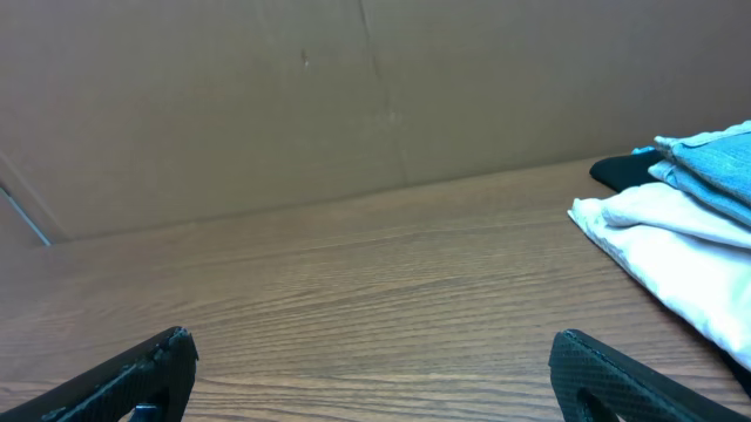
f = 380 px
Q1. On the screen, to get to the shorts at [716, 164], which vertical direction does the beige garment at [680, 239] need to take?
A1. up

Q2. In this wrist photo, which way must the shorts at [716, 164] be shifted sideways to sit at the horizontal centre?
A2. left

Q3. With the wrist camera held in place, toward which side should the beige garment at [680, 239] be moved to centre it horizontally in the image?
A3. left

